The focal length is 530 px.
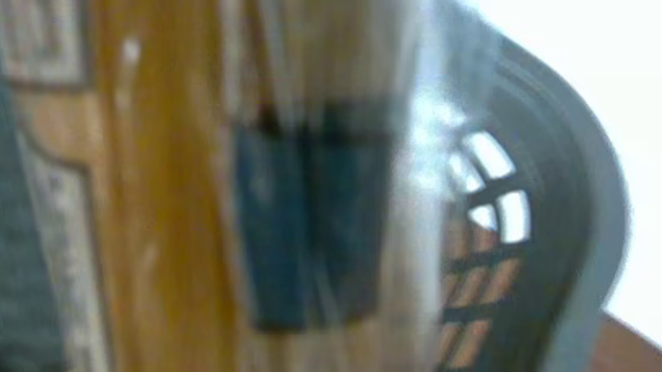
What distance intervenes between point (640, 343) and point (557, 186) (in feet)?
1.349

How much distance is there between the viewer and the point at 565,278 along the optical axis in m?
0.229

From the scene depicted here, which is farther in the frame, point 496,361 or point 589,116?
point 589,116

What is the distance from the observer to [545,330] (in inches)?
8.57

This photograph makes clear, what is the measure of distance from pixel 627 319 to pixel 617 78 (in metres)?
0.305

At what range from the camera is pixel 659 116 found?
1.217ft

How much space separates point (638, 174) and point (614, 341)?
0.229m

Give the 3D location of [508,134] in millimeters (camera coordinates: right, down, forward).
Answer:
(82, -24, 265)

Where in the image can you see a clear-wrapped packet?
(225, 211)

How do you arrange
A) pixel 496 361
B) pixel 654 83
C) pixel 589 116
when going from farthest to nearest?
pixel 654 83 → pixel 589 116 → pixel 496 361

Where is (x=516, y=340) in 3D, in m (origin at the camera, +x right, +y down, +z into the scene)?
(0.075, 0.063, 0.226)

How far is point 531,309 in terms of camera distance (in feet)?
0.759

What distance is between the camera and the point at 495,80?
254 mm

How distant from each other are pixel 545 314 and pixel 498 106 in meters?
0.096

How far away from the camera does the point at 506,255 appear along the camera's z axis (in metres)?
0.266

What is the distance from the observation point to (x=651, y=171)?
0.408 metres

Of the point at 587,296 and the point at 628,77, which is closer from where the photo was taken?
the point at 587,296

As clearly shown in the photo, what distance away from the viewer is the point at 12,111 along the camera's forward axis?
0.419 metres
